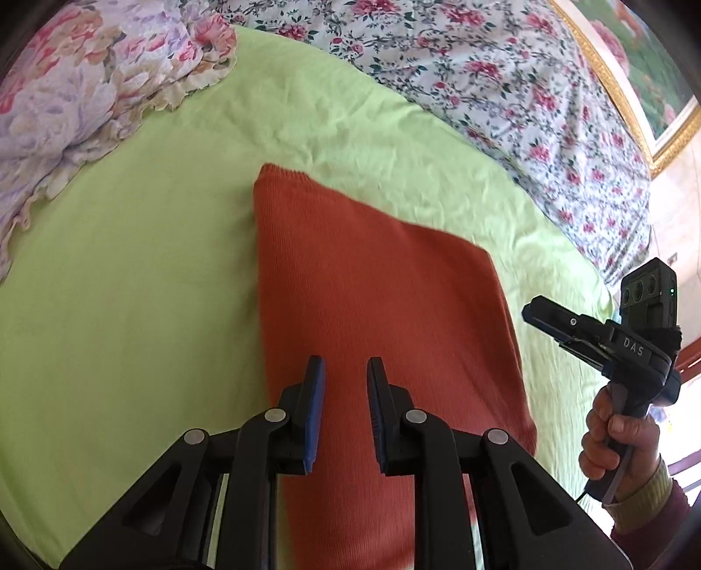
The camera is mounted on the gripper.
### Find the wrinkled lime-green bedsheet. Give the pixel, then the depth in cm.
(132, 271), 15.6 cm

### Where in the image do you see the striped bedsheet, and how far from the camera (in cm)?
not visible

### What's the distance to point (266, 405) from the camera position?
16.8 cm

